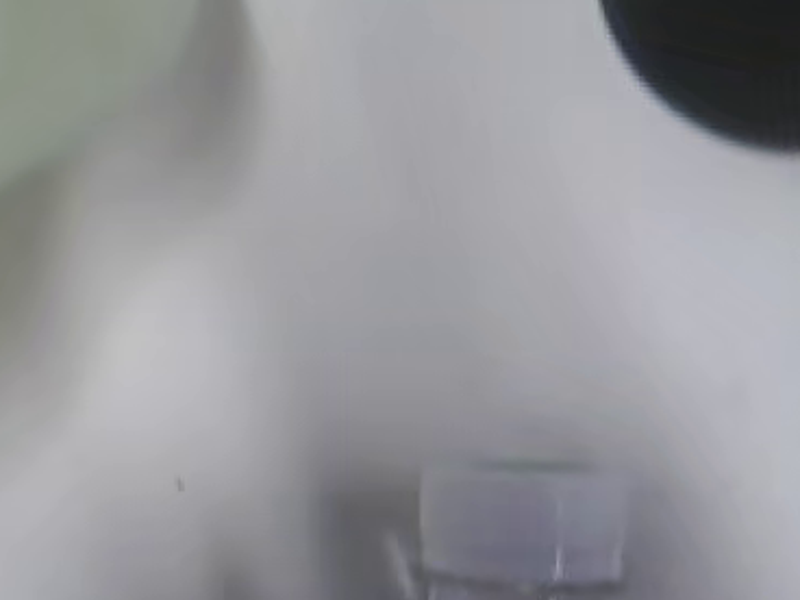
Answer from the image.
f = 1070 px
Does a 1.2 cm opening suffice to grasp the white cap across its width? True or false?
False.
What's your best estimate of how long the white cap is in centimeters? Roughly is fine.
Approx. 4 cm.
